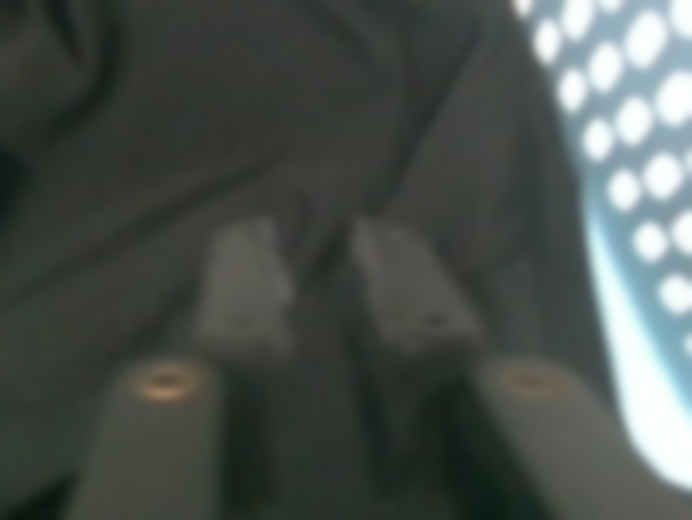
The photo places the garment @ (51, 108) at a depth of 0.175 m.
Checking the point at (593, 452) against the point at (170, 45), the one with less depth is the point at (593, 452).
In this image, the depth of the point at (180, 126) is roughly 0.185 m.
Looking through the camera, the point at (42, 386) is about 0.167 m away.
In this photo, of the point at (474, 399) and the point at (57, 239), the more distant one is the point at (57, 239).
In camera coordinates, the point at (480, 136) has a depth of 0.199 m.
